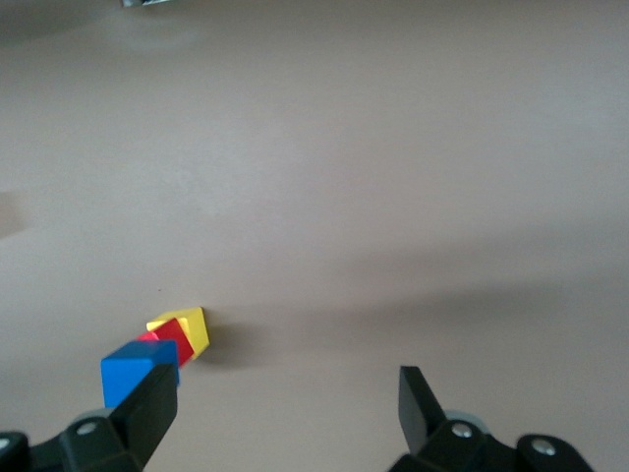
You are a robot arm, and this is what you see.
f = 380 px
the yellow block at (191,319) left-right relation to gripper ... Left
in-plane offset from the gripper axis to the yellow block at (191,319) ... Left: 134 mm, then down: 68 mm
